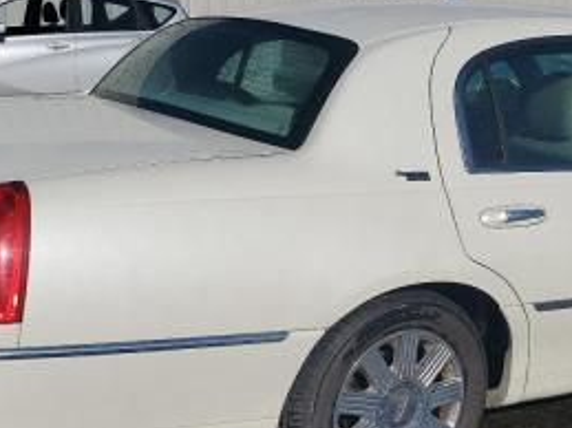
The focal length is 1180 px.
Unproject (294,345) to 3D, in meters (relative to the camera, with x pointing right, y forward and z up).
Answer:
(0.03, 3.29, -0.37)

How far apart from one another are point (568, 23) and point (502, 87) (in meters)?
0.48

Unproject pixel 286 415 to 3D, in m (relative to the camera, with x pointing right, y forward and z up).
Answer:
(0.00, 3.41, -0.58)

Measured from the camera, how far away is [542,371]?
385 cm

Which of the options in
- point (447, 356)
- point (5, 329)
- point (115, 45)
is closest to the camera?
point (5, 329)

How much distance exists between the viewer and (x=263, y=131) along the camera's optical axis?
364 cm

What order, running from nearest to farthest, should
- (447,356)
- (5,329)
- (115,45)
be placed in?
(5,329), (447,356), (115,45)

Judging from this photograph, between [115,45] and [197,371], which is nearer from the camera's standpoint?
[197,371]

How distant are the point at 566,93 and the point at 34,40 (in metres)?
8.92

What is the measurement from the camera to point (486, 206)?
3606mm

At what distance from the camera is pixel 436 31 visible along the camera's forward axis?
3.79 m

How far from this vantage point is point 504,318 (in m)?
3.70

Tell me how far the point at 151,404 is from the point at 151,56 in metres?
1.84

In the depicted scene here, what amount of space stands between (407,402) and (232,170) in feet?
3.03

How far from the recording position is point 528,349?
378 cm

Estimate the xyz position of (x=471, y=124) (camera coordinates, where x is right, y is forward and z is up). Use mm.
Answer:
(583, 3704, 281)

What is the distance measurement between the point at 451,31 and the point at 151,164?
115 cm

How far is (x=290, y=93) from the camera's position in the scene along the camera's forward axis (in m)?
3.75

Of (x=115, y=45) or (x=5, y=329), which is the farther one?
(x=115, y=45)

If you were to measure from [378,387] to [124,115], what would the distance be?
4.14ft

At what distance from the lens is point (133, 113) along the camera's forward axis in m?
4.08

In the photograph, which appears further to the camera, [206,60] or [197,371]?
[206,60]

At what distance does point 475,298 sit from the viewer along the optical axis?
369cm
